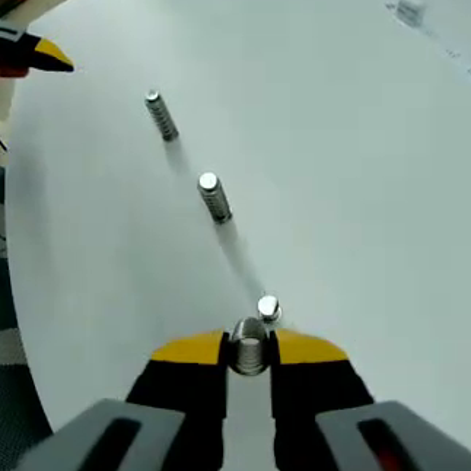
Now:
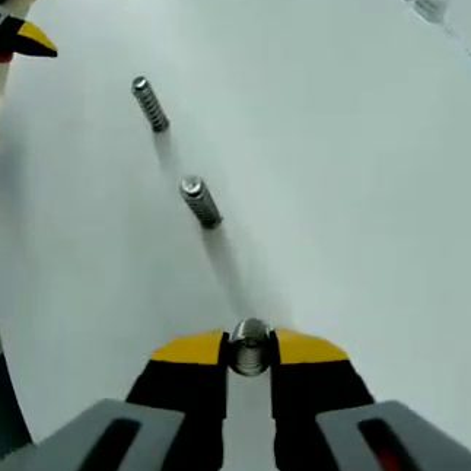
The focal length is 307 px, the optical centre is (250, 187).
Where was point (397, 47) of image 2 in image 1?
[382, 53]
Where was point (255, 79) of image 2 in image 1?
[254, 89]
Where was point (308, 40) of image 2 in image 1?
[299, 51]
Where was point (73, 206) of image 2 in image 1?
[91, 212]
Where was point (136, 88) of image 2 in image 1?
[148, 100]
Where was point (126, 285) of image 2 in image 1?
[146, 280]
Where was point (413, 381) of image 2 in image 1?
[416, 353]
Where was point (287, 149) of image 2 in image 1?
[287, 151]
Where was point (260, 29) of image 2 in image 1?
[255, 43]
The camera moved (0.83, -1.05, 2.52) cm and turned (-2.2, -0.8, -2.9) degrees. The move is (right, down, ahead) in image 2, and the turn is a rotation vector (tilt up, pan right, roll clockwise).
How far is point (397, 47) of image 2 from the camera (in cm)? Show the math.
Same point in image 1: (382, 53)
Lens distortion: too large to triangulate
Estimated depth ≈ 29.2 cm
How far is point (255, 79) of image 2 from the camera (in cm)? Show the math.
Same point in image 1: (254, 89)
Lens distortion: too large to triangulate
Estimated depth ≈ 27.8 cm
